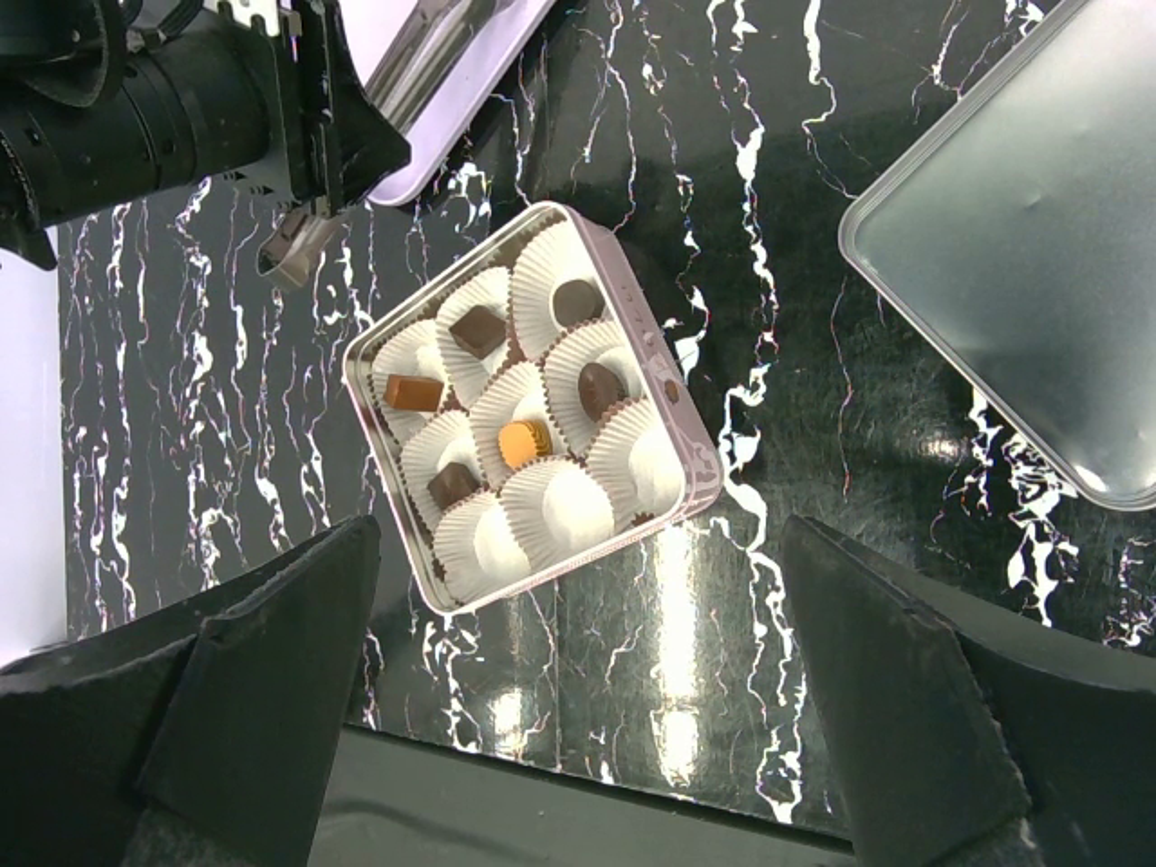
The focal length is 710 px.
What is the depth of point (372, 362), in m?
0.461
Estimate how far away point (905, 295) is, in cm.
34.2
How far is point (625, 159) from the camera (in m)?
0.413
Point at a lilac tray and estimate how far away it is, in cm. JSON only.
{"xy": [367, 27], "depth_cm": 50.6}
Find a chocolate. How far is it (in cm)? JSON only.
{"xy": [479, 333], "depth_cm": 43.6}
